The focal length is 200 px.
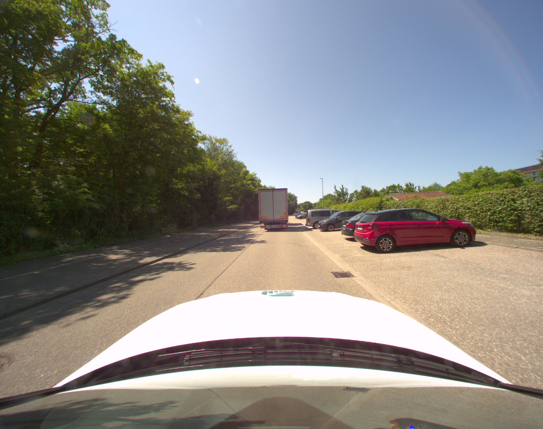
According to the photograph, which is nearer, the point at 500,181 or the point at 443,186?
the point at 443,186

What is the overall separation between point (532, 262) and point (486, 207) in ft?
17.9

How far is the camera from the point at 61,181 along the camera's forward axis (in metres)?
8.97

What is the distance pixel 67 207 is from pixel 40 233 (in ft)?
4.70

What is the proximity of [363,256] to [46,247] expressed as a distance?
13386 millimetres

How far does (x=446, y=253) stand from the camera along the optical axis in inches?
246

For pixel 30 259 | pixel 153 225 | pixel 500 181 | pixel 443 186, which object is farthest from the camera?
pixel 500 181

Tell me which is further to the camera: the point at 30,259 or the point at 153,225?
the point at 153,225

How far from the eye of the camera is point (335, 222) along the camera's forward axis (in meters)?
15.7

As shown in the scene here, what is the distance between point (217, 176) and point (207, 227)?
6.57m

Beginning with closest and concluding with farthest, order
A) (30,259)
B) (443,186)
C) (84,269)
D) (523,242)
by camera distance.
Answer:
1. (84,269)
2. (523,242)
3. (30,259)
4. (443,186)

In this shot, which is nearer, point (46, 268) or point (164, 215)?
point (46, 268)

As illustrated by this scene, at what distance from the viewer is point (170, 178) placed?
16.3 meters

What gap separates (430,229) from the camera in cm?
709

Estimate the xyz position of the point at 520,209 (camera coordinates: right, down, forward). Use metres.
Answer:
(9.70, -0.13, 8.05)

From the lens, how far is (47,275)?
547 cm

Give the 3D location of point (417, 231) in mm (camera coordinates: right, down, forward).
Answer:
(4962, 615, 7095)

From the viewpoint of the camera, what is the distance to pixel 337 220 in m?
15.6

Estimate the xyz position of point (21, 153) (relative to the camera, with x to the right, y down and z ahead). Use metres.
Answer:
(-8.98, -2.09, 7.19)

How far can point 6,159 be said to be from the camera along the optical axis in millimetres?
7676

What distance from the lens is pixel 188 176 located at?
2464 cm

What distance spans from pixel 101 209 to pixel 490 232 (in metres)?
19.0

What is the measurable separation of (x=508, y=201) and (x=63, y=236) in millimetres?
20360
